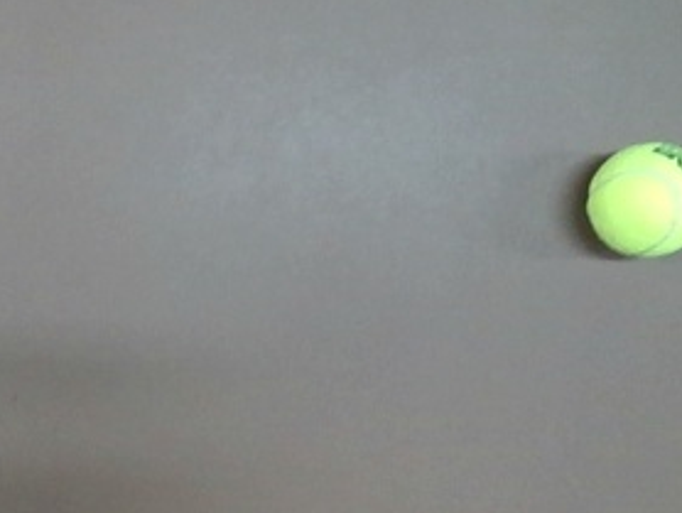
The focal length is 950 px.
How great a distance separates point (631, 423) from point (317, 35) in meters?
0.32

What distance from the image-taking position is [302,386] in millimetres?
604

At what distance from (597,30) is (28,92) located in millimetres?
350

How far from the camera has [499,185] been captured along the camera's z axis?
2.029 ft

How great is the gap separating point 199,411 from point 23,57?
0.804 feet

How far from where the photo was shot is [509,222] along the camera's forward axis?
2.035 ft

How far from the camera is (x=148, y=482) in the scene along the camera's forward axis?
59.0 centimetres

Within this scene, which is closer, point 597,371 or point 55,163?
point 55,163

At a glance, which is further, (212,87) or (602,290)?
(602,290)

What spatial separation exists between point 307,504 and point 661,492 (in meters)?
0.23

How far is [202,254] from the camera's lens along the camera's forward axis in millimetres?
591

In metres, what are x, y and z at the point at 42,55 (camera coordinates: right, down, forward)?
(-0.182, -0.124, 0.572)

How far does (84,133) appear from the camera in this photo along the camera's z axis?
1.893 feet

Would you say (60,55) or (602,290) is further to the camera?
(602,290)

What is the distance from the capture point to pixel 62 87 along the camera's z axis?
574mm

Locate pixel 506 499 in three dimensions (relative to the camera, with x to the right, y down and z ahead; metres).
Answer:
(0.105, 0.158, 0.627)

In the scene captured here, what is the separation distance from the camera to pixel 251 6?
1.938ft

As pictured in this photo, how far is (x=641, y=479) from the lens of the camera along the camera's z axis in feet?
2.10

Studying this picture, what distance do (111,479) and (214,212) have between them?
0.18 metres

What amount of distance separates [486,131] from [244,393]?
221mm

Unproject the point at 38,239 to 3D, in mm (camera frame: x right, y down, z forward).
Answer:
(-188, -11, 574)
